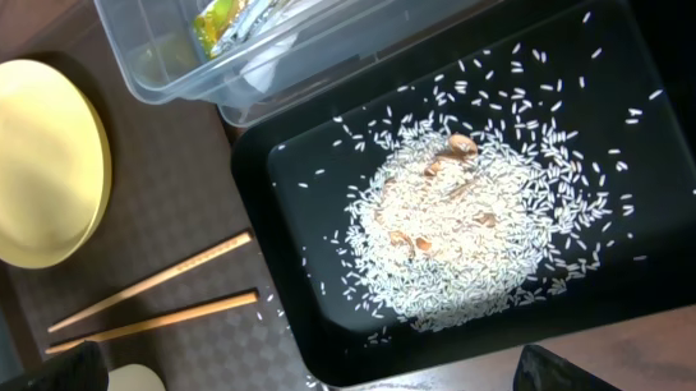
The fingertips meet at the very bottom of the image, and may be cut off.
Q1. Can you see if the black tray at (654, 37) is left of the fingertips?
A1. No.

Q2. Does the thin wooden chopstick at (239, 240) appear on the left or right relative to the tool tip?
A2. Left.

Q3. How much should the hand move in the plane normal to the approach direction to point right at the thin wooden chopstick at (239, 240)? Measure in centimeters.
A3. 5.4 cm left and 7.5 cm down.

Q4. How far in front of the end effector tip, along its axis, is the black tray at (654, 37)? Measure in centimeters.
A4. 18.8 cm.

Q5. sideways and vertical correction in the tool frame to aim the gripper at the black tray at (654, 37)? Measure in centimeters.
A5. 19.8 cm right and 7.2 cm up.

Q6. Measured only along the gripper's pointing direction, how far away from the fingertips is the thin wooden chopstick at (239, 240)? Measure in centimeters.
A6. 22.3 cm.

